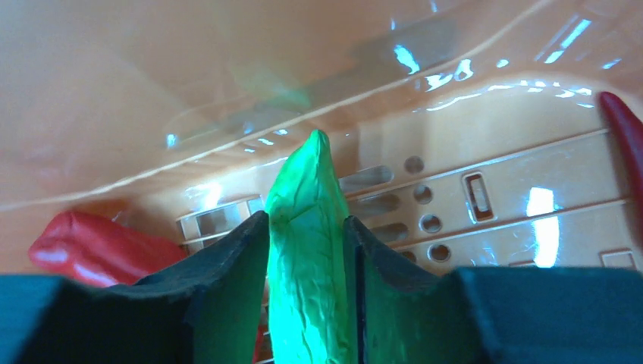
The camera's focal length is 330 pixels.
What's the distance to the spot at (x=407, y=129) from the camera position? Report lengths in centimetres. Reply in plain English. From the viewpoint of this photo, the spot at (x=407, y=129) is 16.9 cm away.
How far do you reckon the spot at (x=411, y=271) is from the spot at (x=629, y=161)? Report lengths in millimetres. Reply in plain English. A string stretched from the spot at (x=411, y=271) to the spot at (x=629, y=161) would measure 125 mm.
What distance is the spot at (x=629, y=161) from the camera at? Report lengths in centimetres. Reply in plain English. The range from the camera to the spot at (x=629, y=161) is 13.6 cm.
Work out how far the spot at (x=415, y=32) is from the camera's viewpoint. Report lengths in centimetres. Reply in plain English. Along the camera's viewing axis, the spot at (x=415, y=32) is 16.7 cm out.
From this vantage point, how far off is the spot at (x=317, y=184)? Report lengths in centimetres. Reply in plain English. Looking through the camera, the spot at (x=317, y=184) is about 14.2 cm away.
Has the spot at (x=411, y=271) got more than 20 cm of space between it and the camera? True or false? false
